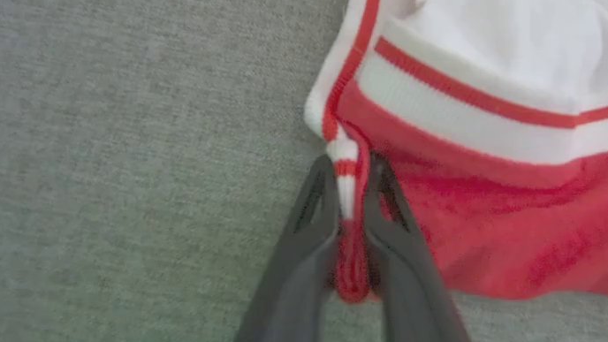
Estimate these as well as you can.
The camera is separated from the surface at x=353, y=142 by 10.2 cm.
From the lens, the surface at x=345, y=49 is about 11.8 cm away.
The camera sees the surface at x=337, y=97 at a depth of 11.1 cm.
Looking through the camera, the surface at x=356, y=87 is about 10.1 cm away.
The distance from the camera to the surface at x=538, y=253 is 10.9 cm.
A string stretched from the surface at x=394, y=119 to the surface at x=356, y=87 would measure 1.2 cm.
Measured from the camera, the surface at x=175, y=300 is 10.5 cm away.
